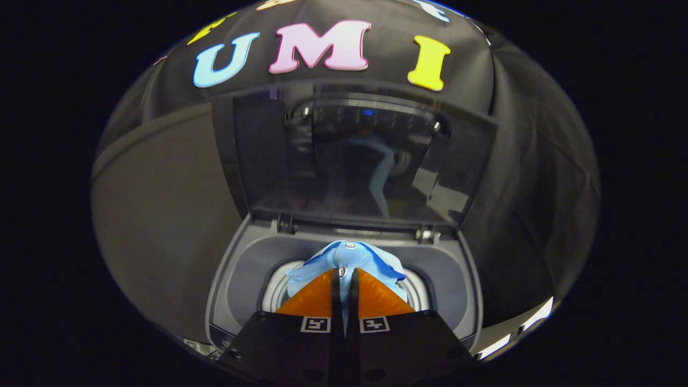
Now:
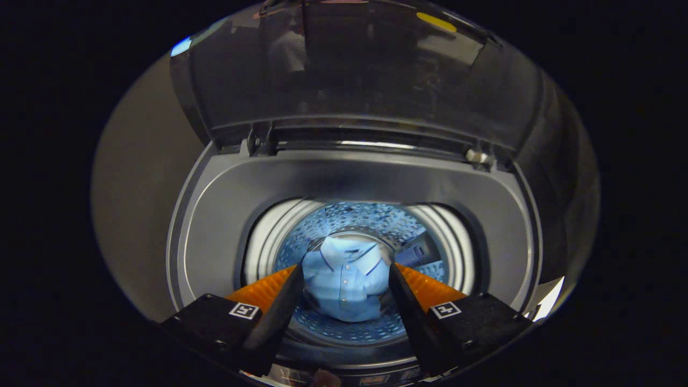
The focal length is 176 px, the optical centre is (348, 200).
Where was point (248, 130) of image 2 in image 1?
[277, 215]
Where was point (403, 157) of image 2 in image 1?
[371, 240]
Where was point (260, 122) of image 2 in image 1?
[285, 213]
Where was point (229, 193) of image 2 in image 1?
[259, 253]
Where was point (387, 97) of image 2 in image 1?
[362, 205]
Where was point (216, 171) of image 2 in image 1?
[252, 237]
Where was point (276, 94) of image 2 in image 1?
[297, 198]
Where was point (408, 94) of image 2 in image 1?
[375, 203]
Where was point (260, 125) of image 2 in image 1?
[285, 214]
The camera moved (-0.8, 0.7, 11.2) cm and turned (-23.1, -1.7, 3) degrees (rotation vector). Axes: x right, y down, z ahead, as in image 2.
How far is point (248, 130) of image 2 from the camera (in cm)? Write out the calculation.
Match in image 1: (277, 215)
Lens distortion: too large to triangulate
Depth ≈ 13.9 cm
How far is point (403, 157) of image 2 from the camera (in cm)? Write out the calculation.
Match in image 1: (371, 240)
Lens distortion: too large to triangulate
Depth ≈ 13.7 cm
